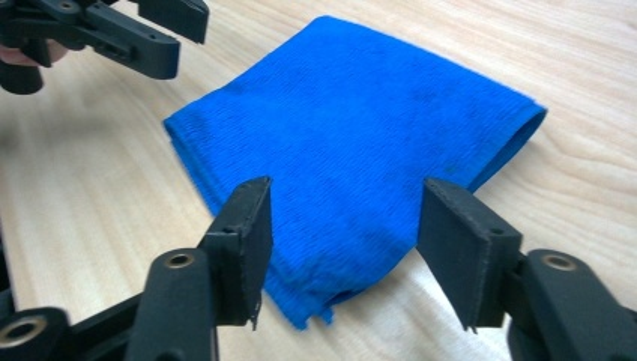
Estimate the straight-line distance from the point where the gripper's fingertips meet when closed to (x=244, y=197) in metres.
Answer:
0.037

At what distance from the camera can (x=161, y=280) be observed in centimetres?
6.2

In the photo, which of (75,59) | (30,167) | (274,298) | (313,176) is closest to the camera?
(274,298)

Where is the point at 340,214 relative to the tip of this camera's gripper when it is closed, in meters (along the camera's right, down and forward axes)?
(0.001, 0.009, 0.034)

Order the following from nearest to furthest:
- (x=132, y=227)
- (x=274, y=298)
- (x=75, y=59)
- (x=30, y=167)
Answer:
(x=274, y=298)
(x=132, y=227)
(x=30, y=167)
(x=75, y=59)

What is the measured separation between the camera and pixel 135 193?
20.1 centimetres

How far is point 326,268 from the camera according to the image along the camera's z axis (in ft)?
0.432

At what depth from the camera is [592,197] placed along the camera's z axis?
0.467 ft

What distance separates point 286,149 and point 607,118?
16.4cm

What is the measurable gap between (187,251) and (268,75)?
0.153 meters

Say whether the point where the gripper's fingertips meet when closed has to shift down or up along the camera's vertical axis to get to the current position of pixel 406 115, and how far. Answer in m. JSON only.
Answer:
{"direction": "up", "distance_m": 0.039}

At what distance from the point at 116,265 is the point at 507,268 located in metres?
0.184

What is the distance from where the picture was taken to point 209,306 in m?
0.056

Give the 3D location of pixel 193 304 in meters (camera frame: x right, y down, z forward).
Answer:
(-0.021, 0.021, 0.056)

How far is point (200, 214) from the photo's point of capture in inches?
7.14

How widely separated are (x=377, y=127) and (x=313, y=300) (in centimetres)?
9.0

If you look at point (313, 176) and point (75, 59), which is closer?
point (313, 176)

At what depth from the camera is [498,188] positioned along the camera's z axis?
15.4 centimetres

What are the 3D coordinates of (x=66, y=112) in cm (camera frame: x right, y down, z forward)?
(-20.9, -5.7, 27.0)

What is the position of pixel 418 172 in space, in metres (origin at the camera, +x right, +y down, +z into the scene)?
(0.045, -0.004, 0.146)

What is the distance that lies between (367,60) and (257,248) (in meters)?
0.145

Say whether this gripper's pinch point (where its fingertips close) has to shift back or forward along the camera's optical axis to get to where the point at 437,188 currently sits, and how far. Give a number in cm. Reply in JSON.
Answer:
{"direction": "back", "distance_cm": 2.2}

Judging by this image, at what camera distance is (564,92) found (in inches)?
6.97

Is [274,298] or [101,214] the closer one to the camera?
[274,298]

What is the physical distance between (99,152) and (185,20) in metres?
0.115

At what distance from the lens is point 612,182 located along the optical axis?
144 millimetres

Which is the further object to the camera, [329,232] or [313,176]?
[313,176]
